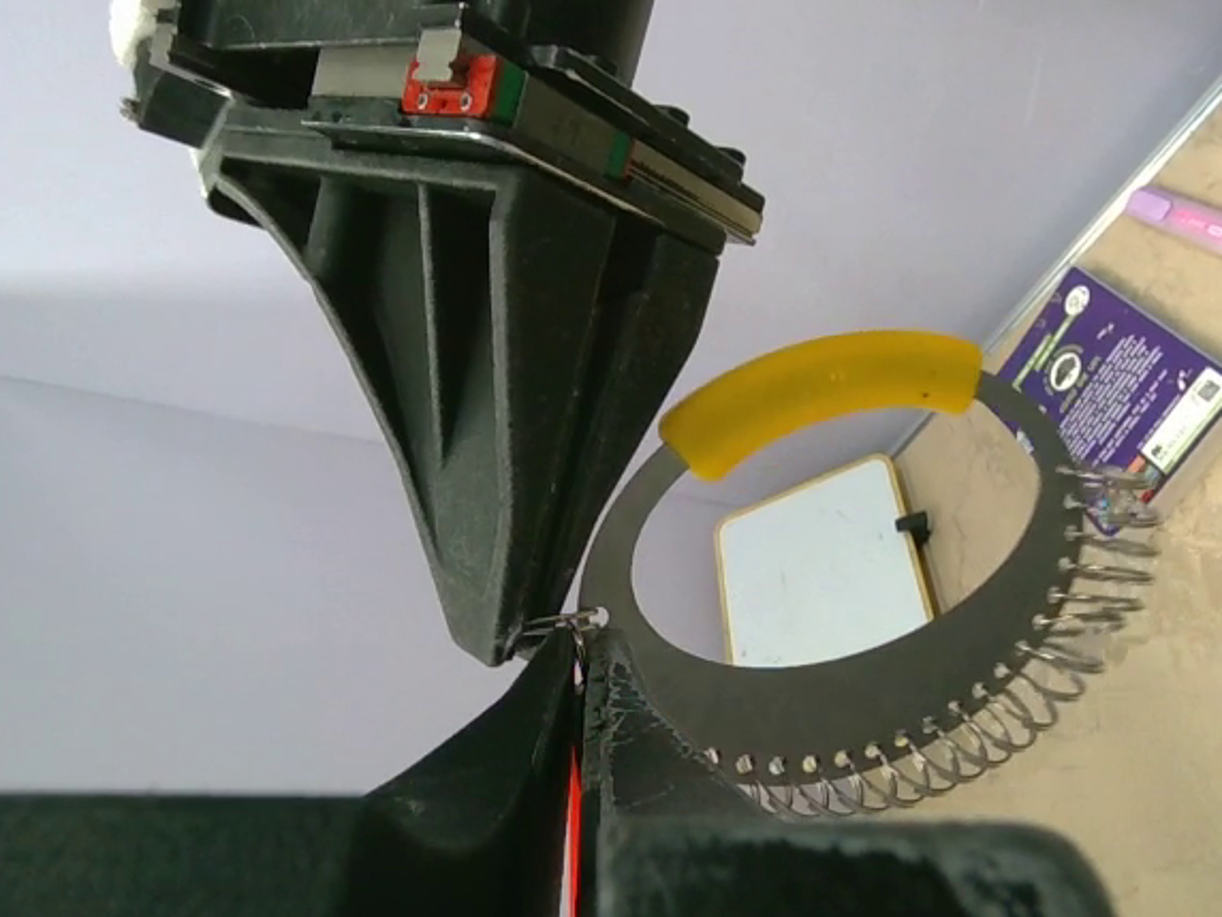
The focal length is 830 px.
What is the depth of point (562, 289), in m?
0.12
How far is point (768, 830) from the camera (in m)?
0.03
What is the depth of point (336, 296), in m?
0.15
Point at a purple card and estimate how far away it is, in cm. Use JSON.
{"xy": [1133, 398], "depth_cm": 57.9}
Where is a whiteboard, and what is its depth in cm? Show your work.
Location: (821, 580)
Opposite edges: (724, 593), (913, 540)
Size in pixels = √((913 - 724)² + (593 - 540)²) = 196 px
Real size ≈ 20.7 cm
Depth = focal length × real size / size in pixels = 830 × 20.7 / 196 = 87.7 cm
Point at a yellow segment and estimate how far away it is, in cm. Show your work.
Location: (797, 387)
Opposite edges: (664, 438), (979, 350)
Size in pixels = √((979 - 664)² + (438 - 350)²) = 327 px
Real size ≈ 6.1 cm
Depth = focal length × real size / size in pixels = 830 × 6.1 / 327 = 15.5 cm
